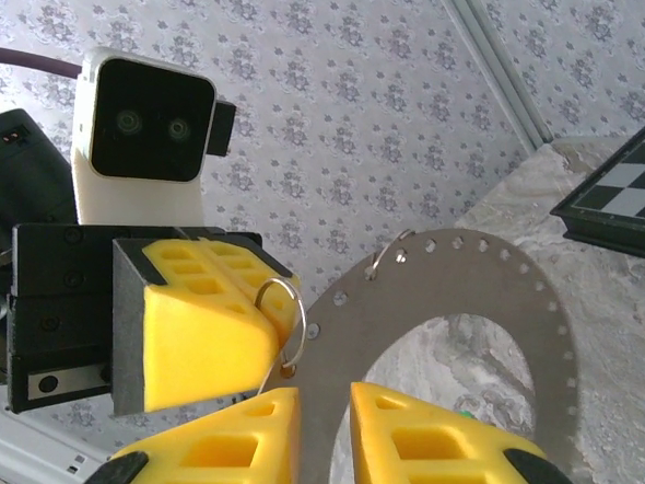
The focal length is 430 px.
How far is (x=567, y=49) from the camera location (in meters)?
0.629

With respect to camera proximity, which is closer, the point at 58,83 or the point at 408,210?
the point at 58,83

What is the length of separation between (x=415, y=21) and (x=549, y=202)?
37.1cm

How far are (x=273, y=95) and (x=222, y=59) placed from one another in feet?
0.308

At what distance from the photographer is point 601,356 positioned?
1.273 feet

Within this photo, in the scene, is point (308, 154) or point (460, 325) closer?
point (460, 325)

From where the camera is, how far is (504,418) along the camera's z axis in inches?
15.82

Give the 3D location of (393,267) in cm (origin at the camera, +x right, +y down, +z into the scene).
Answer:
(1.9, 0.7, 11.7)

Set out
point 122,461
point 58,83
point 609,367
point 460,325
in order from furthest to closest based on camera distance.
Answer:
point 58,83
point 460,325
point 609,367
point 122,461

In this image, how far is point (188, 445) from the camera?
6.7 cm

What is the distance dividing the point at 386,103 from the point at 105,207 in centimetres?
64.9

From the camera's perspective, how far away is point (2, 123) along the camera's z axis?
19.4 cm

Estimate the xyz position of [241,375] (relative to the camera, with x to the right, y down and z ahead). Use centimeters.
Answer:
(-2.1, 3.4, 11.0)

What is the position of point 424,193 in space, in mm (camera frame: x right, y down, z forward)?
(188, -89, 786)

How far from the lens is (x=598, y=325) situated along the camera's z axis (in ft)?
1.357

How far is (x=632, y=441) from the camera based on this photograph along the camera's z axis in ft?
1.055

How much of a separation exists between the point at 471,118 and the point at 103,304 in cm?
75.9

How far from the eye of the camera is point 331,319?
11.3 centimetres

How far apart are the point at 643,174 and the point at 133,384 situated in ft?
1.818

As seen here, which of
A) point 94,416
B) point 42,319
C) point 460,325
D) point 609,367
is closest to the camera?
point 42,319

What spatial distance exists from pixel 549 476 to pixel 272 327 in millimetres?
70

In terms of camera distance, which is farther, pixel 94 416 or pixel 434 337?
pixel 94 416

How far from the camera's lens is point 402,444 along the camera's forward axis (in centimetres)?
7.2
